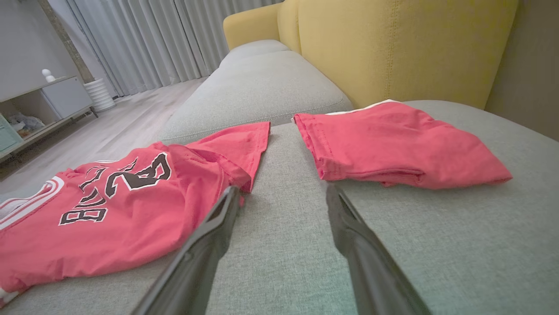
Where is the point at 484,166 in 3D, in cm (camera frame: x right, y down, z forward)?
(18.0, -0.7, 18.3)

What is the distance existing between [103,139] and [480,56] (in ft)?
7.573

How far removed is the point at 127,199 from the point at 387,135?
0.909 feet

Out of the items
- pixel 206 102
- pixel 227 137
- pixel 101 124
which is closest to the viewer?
pixel 227 137

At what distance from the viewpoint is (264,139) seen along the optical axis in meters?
0.316

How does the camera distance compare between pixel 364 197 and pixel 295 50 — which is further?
pixel 295 50

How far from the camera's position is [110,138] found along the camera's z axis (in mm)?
1754

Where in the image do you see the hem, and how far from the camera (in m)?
(236,149), 0.299 m

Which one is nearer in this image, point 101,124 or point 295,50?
point 295,50

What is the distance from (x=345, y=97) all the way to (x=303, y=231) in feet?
1.616

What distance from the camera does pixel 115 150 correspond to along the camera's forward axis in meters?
1.475

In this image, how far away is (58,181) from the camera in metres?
0.340

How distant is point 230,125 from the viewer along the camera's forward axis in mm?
547

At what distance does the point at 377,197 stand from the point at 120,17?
404.9 centimetres

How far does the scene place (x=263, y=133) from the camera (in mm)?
326

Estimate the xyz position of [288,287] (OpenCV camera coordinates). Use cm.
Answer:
(0.6, 7.7, 14.7)

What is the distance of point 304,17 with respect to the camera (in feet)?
3.699

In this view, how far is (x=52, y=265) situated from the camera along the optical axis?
0.580 feet
